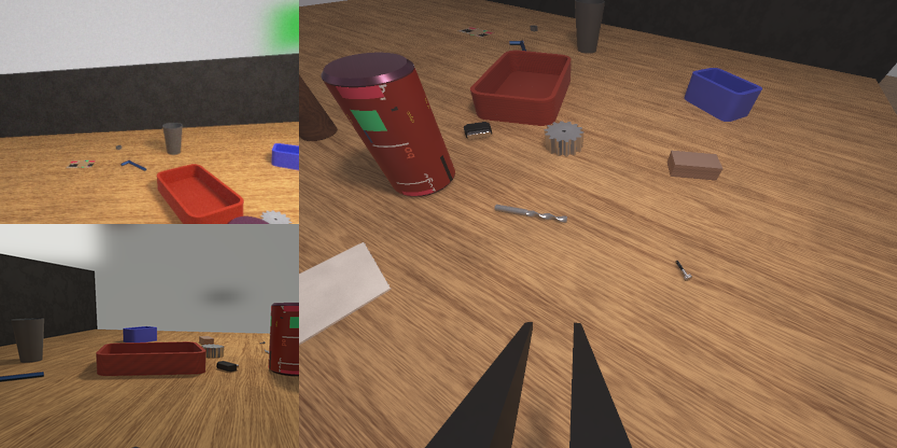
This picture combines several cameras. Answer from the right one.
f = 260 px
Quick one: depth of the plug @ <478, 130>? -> 34.4 centimetres
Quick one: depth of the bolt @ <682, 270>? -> 24.1 centimetres
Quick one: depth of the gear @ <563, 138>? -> 32.9 centimetres
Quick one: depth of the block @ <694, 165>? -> 32.3 centimetres
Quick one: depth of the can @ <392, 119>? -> 20.4 centimetres
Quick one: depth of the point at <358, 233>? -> 23.3 centimetres
